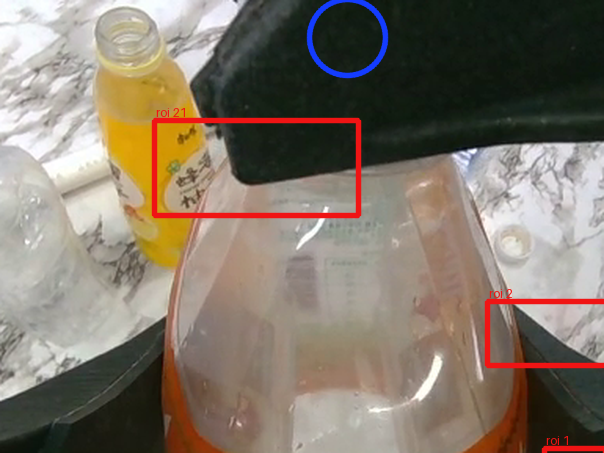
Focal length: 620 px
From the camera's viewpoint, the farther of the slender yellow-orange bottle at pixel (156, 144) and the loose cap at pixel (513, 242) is the loose cap.
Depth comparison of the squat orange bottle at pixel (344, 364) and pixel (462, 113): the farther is the squat orange bottle at pixel (344, 364).
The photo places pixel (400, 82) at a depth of 60 millimeters.
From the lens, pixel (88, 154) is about 479 millimeters away.
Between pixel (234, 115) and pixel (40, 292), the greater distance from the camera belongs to pixel (40, 292).
